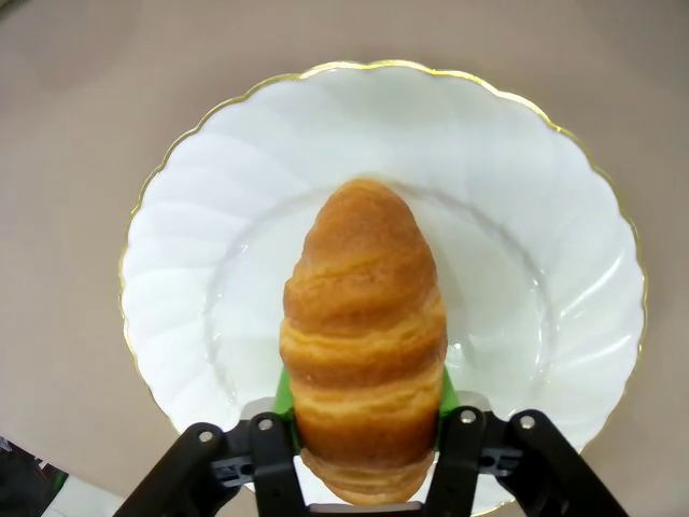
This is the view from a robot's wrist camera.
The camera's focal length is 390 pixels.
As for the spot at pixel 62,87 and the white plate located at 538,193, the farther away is the spot at pixel 62,87.
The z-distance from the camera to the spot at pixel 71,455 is 0.26 m.
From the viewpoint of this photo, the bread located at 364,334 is 0.10 m away.
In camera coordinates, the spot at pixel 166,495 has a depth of 0.08 m.
